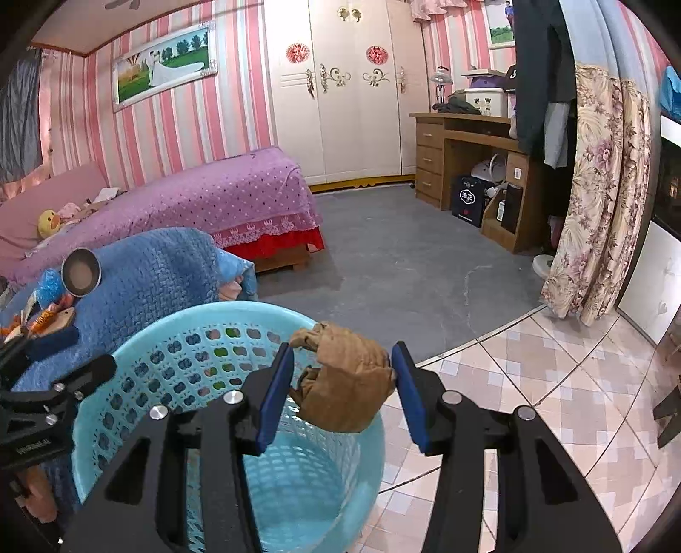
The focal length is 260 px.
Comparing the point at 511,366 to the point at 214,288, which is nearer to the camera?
the point at 214,288

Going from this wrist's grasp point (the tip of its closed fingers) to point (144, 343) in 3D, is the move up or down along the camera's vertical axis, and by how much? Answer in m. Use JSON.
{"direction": "down", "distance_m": 0.027}

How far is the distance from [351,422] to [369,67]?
8.889ft

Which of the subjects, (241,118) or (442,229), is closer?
(442,229)

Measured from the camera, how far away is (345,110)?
6.714 feet

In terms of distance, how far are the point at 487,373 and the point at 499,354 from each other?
9.8cm

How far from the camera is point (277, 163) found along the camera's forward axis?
41.56 inches

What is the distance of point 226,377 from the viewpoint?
0.862 ft

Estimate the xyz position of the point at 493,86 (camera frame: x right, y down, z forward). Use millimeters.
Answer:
(1040, -1314, 1190)

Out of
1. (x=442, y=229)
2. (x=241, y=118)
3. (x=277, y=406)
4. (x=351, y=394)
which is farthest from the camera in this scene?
(x=241, y=118)

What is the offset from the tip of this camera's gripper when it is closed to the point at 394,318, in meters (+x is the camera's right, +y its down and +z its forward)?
(0.191, 0.103, 0.794)

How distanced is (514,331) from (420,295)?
40.2 centimetres

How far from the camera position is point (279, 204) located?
989 millimetres

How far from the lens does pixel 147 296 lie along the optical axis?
28.7 cm

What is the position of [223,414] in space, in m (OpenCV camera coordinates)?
(-0.035, 0.040, 0.065)

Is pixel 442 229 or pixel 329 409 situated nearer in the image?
pixel 329 409

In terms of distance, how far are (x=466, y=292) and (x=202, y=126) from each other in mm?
2906

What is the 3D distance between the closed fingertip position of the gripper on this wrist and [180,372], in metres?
0.212

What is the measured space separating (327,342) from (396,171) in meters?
2.687

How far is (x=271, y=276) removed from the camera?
1.217 metres

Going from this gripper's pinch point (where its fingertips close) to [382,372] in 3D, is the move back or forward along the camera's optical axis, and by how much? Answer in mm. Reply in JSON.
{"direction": "back", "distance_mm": 23}

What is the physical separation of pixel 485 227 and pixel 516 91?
862 millimetres

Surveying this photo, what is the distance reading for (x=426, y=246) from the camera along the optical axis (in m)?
1.356

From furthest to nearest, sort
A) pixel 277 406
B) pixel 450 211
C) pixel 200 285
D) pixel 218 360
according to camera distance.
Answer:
pixel 450 211
pixel 200 285
pixel 218 360
pixel 277 406

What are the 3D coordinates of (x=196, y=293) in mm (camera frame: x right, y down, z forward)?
(-239, 23, 385)

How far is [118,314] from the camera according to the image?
0.759 feet

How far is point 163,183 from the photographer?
1497mm
